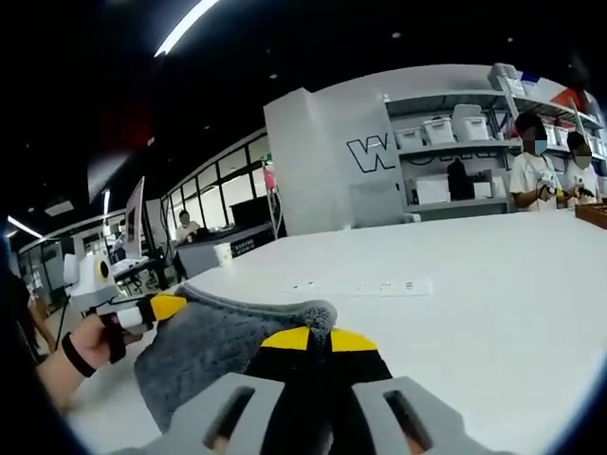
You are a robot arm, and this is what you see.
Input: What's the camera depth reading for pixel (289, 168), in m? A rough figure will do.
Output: 2.6m.
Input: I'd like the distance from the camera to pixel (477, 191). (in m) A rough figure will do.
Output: 1.6m.
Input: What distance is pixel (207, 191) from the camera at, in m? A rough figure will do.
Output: 4.4m.
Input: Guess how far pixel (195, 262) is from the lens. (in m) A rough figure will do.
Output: 2.2m.
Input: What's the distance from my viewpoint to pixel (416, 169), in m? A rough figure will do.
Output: 2.1m.
